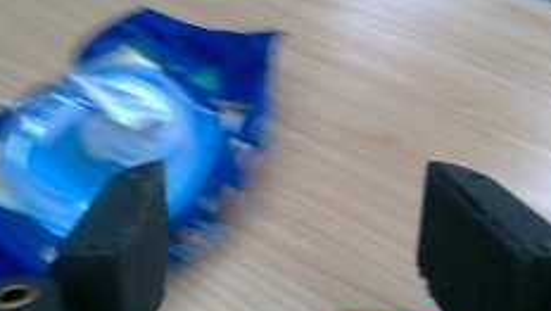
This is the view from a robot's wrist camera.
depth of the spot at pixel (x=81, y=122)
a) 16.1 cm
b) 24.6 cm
b) 24.6 cm
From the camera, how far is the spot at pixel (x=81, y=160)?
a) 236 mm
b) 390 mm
a) 236 mm
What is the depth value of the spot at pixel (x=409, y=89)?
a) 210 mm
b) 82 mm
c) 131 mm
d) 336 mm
d) 336 mm
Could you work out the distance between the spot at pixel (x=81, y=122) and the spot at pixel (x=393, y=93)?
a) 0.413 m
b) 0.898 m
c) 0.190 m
c) 0.190 m
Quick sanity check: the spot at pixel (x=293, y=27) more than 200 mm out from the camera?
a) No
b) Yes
b) Yes
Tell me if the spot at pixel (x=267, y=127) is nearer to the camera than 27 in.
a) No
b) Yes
b) Yes
